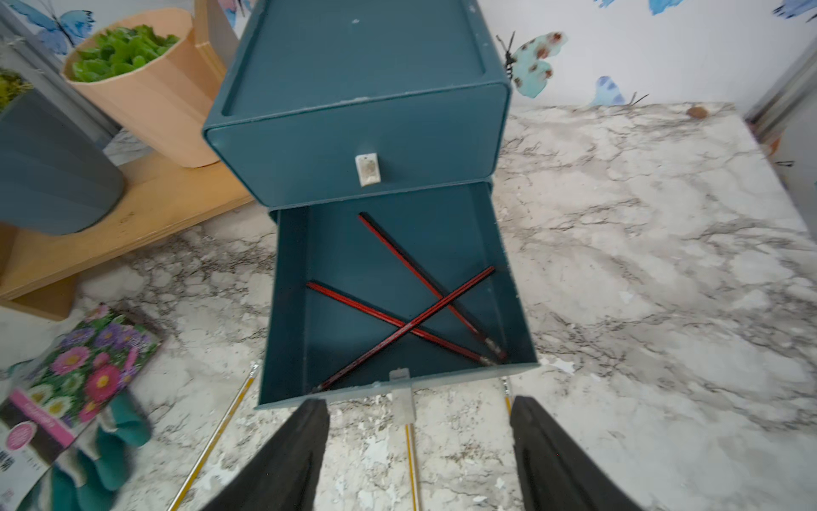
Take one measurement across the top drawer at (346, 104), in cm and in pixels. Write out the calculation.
Real size ≈ 18.1 cm
Opposite edges: (214, 104), (507, 104)
Size in the image = 507 − 214 = 293 px
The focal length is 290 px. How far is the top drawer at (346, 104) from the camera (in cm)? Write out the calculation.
Distance = focal length × real size ÷ size in the image = 290 × 18.1 ÷ 293 = 17.9 cm
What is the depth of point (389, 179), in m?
0.214
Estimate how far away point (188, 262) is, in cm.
40.7
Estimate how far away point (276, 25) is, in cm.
22.9
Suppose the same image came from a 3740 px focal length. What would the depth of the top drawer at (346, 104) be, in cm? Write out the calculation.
Distance = focal length × real size ÷ size in the image = 3740 × 18.1 ÷ 293 = 231.0 cm
